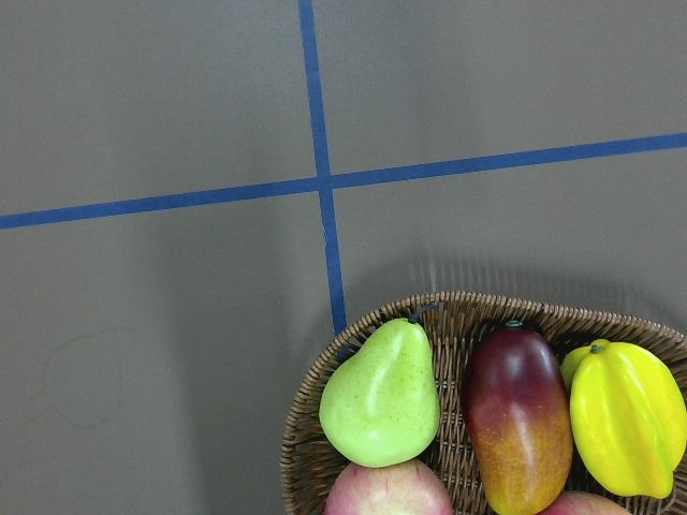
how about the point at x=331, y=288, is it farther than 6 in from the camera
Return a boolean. true
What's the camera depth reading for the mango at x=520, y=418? roughly 11.6 in
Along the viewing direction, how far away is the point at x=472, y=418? roughly 12.3 in
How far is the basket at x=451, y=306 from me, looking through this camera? roughly 12.7 in
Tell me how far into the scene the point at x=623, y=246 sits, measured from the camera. roughly 14.0 in
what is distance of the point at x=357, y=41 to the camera roughly 14.2 in
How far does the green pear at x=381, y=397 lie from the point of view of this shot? roughly 11.5 in
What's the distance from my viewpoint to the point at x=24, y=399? roughly 14.9 in
